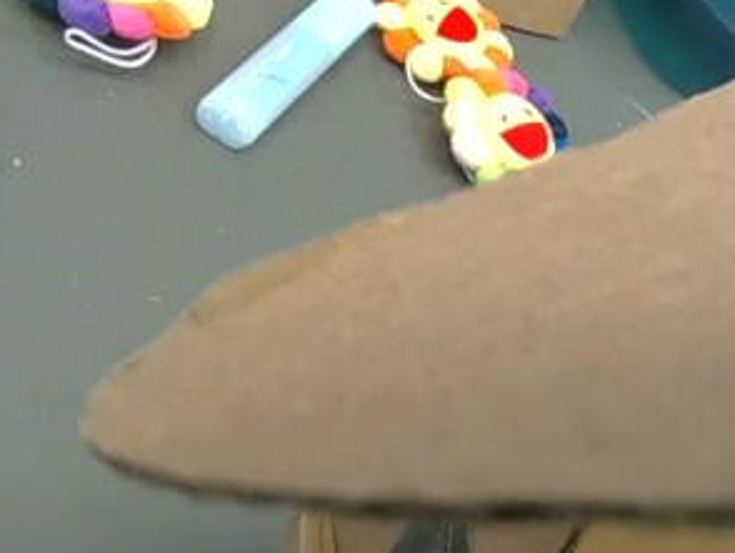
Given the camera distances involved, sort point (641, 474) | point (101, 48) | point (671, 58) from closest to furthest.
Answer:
point (641, 474) → point (101, 48) → point (671, 58)

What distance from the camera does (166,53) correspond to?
394mm

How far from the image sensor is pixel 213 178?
0.363m

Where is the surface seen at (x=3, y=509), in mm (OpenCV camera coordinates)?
(-93, 60, 255)

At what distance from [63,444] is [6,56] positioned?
15.2 cm

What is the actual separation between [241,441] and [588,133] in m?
0.461

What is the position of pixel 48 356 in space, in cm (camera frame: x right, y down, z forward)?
(-9.1, 2.4, 28.9)

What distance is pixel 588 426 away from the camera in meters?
0.048

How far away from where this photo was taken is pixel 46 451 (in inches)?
10.63

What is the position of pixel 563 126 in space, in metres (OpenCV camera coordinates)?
(0.091, -0.068, 0.453)

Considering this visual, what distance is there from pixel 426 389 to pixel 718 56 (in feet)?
1.775

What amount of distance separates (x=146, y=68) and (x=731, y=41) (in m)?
0.319

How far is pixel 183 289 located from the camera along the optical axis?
32.5 cm

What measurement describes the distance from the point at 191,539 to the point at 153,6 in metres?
0.203

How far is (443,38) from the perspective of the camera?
45.4cm

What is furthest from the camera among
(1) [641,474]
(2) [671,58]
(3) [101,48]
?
(2) [671,58]

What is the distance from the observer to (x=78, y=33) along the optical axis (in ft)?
1.173

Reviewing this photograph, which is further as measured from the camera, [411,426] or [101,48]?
[101,48]

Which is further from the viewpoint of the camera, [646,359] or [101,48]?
[101,48]

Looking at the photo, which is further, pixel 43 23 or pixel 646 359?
pixel 43 23

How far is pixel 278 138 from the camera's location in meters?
0.391

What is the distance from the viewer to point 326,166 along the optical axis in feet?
1.289
